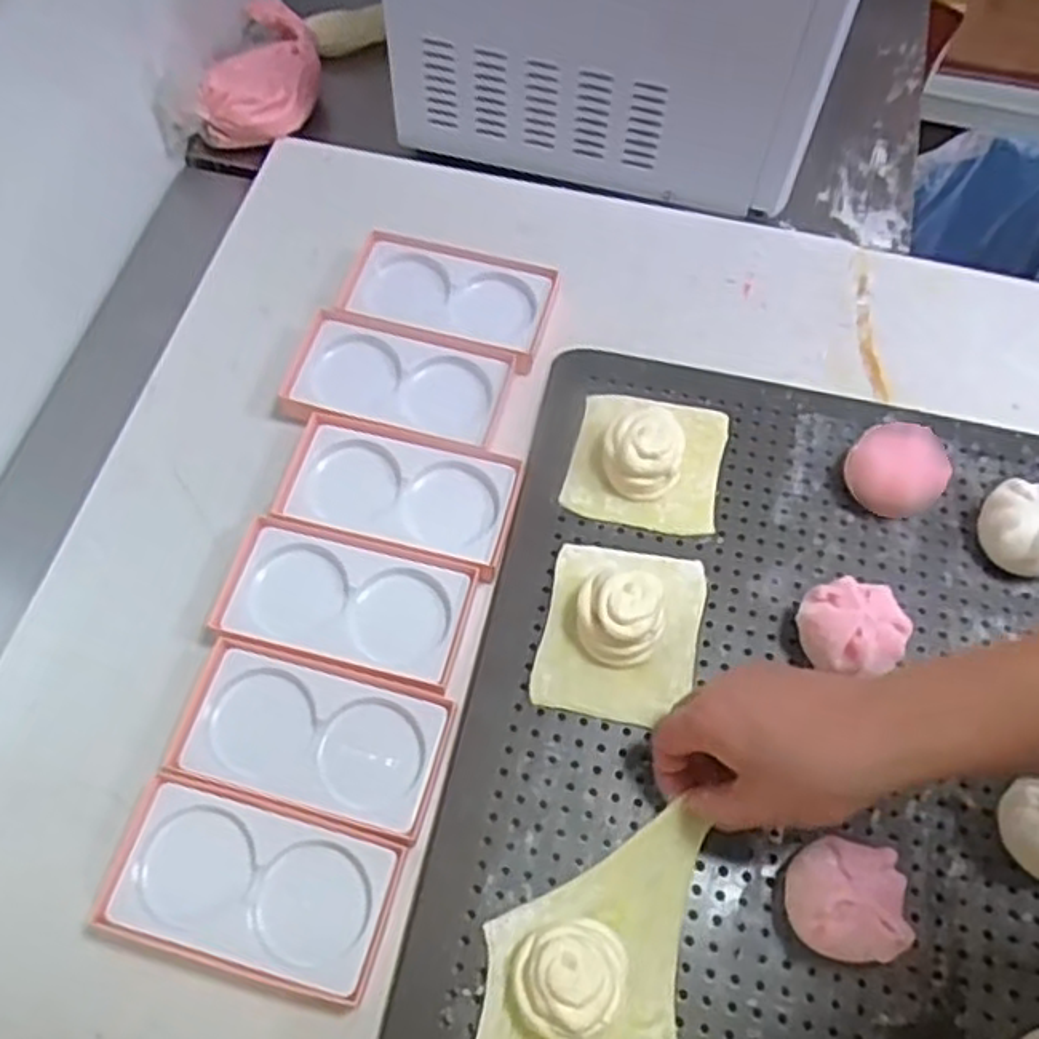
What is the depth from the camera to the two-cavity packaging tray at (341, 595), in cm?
58.1
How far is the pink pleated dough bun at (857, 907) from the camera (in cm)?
48.9
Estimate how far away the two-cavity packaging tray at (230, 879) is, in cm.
50.8
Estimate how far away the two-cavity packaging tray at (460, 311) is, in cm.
69.9
